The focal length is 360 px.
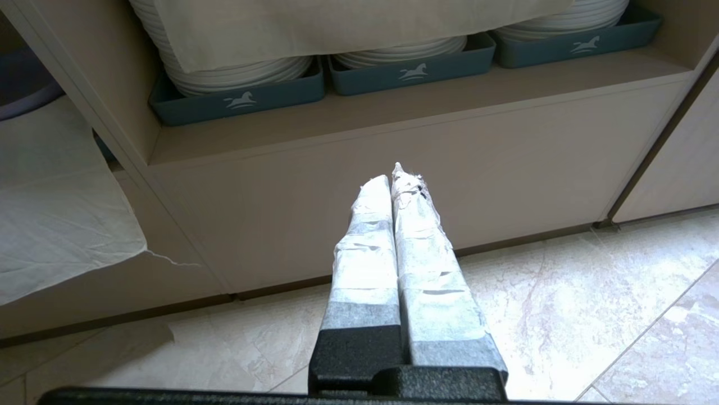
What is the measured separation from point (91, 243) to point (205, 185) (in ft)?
0.595

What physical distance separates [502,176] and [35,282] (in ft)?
2.445

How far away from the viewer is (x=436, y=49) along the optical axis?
1.755ft

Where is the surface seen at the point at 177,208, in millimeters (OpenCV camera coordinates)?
(-276, 4, 547)

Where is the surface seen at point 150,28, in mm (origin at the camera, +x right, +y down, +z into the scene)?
(-279, -235, 478)

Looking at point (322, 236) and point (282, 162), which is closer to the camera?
point (282, 162)

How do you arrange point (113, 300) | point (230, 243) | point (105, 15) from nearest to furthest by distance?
point (105, 15) < point (230, 243) < point (113, 300)

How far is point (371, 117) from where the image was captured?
0.517m

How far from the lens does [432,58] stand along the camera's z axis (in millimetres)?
536

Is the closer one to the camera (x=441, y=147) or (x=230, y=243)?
(x=441, y=147)

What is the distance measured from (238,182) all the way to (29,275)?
33.4 cm

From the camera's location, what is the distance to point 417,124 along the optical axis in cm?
51.4

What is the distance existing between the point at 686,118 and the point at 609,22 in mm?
212

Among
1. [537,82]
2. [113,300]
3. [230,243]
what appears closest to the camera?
[537,82]

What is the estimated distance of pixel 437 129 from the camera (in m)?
0.524

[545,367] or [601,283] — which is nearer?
[545,367]

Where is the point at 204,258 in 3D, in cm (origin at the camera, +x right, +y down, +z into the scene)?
(-27.6, 9.4, 64.3)

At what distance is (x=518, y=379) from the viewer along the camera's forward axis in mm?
634

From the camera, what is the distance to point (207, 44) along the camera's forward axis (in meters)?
0.469

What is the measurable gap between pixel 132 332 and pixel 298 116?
0.602 meters

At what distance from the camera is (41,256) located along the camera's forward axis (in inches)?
20.26

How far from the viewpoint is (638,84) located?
533mm

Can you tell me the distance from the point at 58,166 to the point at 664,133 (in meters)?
0.939
